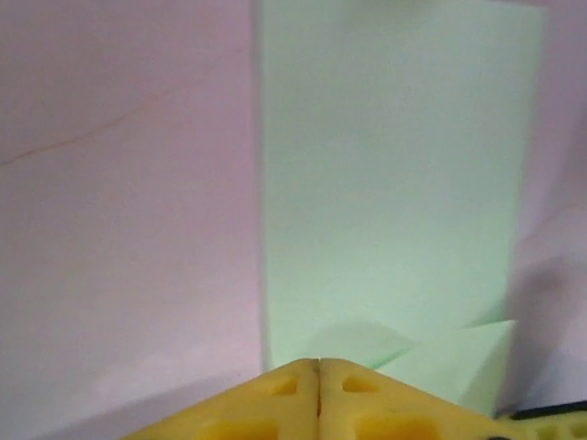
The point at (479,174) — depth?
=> 6.5 in
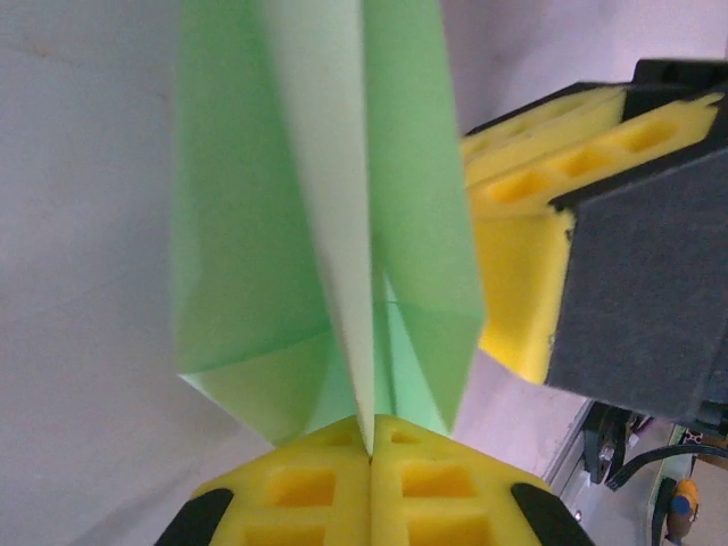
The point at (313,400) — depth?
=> 4.1 in
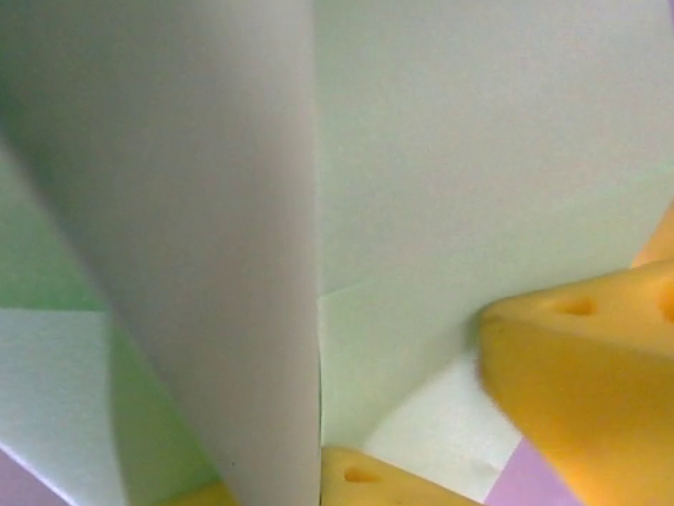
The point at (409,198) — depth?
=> 3.5 in
